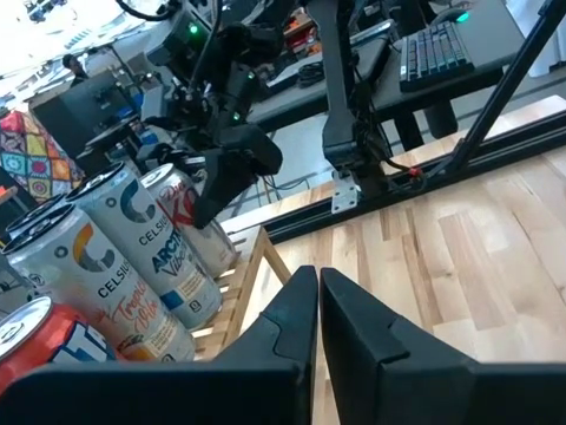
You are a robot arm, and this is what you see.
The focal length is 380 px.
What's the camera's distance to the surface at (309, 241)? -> The camera is 27.8 inches from the surface at (309, 241).
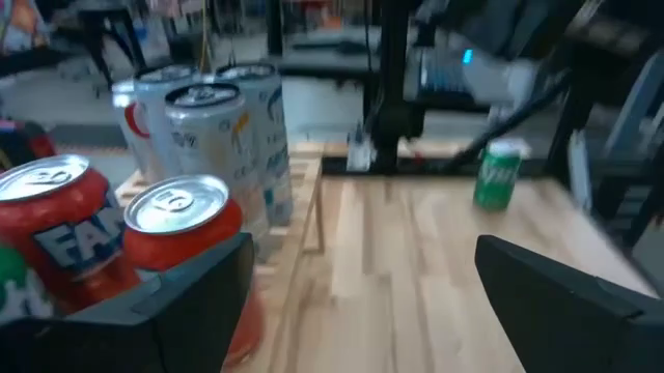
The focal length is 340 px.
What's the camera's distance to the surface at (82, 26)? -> The camera is 130.6 inches from the surface at (82, 26).
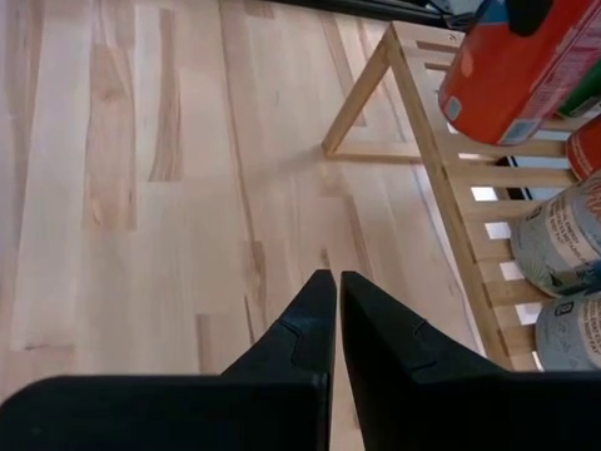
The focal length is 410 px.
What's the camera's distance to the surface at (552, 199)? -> The camera is 9.2 inches from the surface at (552, 199).
